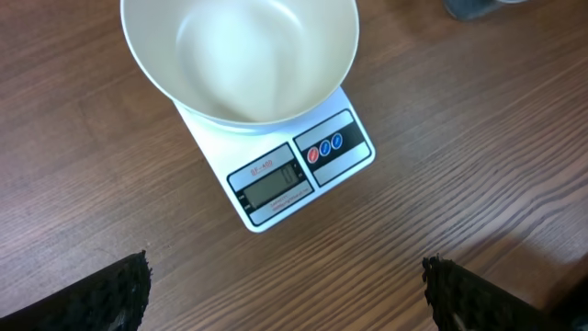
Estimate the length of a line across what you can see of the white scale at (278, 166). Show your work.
Real size ≈ 14.9 cm
Edges: (214, 171), (345, 95)
Size in the image = sqrt((345 - 214)^2 + (171 - 95)^2) = 151 px
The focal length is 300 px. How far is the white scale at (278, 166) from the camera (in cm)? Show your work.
Depth = focal length * real size / size in the image = 300 * 14.9 / 151 = 29.6 cm
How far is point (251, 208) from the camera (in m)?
0.275
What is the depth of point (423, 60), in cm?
35.4
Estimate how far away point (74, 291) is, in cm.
6.6
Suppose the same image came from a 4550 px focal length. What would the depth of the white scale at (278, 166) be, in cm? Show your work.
Depth = focal length * real size / size in the image = 4550 * 14.9 / 151 = 449.0 cm
